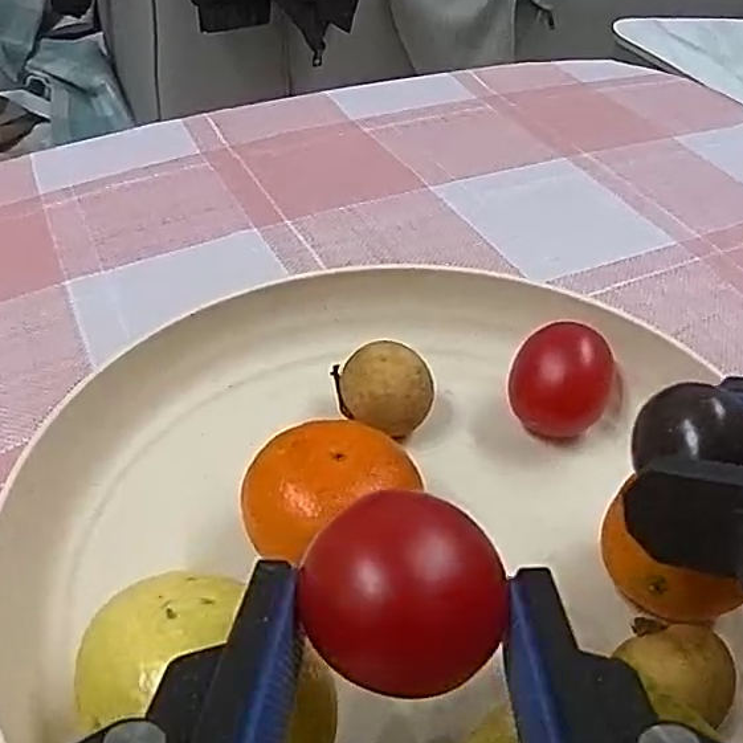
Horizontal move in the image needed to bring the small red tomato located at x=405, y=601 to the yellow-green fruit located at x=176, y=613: left.
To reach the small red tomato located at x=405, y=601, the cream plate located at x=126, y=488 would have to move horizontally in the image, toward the right.
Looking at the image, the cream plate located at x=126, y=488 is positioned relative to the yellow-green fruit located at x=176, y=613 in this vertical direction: up.
